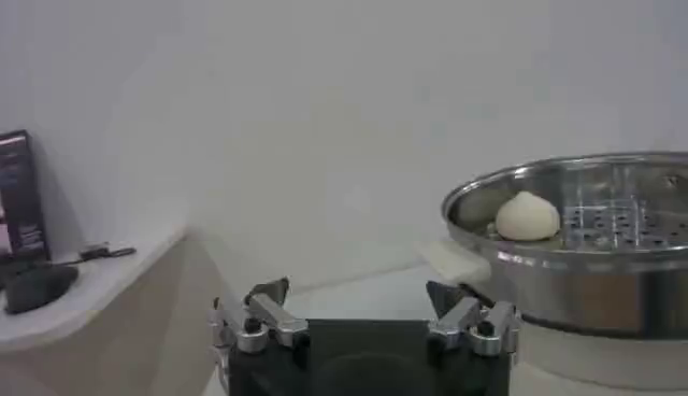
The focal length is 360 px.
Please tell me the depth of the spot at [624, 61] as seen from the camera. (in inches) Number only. 25.7
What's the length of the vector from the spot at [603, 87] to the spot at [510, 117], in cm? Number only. 17.8
